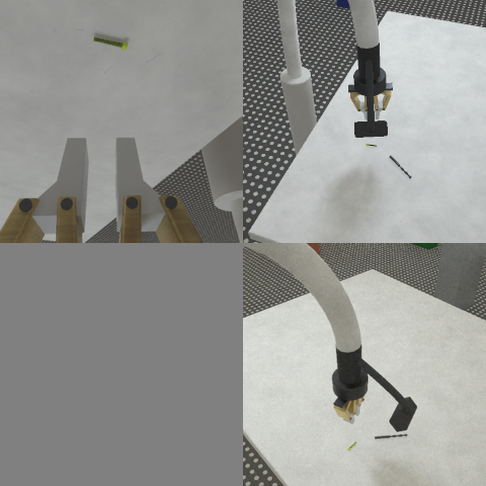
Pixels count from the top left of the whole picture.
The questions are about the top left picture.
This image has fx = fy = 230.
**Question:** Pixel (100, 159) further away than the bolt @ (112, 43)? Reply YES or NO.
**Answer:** YES

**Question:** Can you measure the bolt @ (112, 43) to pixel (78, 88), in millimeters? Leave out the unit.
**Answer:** 62

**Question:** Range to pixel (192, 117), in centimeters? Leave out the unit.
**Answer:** 25.6

